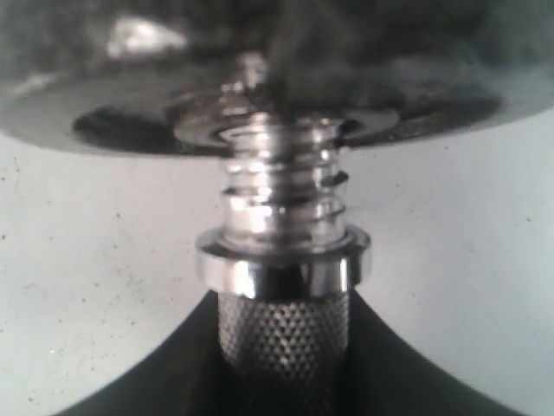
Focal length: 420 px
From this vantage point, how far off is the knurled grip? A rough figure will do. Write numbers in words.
three inches
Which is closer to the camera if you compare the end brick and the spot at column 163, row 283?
end brick not visible
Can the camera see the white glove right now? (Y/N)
N
